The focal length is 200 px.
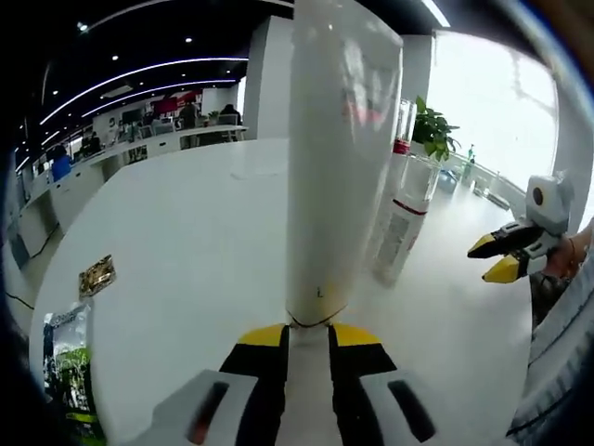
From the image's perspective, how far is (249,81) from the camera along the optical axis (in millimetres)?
2164

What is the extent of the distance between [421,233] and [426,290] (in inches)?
5.04

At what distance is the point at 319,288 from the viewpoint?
0.297 ft

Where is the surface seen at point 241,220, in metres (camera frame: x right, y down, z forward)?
(-0.085, -0.018, 0.248)

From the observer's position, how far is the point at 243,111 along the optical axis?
8.302ft

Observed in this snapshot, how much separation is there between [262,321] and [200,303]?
0.056m

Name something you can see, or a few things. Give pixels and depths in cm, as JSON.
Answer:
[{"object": "worktop", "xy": [186, 242], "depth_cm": 19.9}, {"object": "white tube", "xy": [339, 158], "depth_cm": 6.0}]

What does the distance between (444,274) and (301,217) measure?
0.218m

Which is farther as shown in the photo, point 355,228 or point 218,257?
point 218,257

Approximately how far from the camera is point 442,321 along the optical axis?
0.455 feet

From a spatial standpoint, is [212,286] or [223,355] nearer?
[223,355]

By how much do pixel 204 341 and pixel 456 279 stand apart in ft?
0.897

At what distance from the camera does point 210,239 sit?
0.687 feet

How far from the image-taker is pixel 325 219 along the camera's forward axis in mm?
72

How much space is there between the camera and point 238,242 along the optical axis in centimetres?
20.9

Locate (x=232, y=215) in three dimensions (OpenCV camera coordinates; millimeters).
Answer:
(-102, -26, 257)

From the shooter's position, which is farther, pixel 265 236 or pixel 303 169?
pixel 265 236

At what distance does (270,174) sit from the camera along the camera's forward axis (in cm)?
42.3
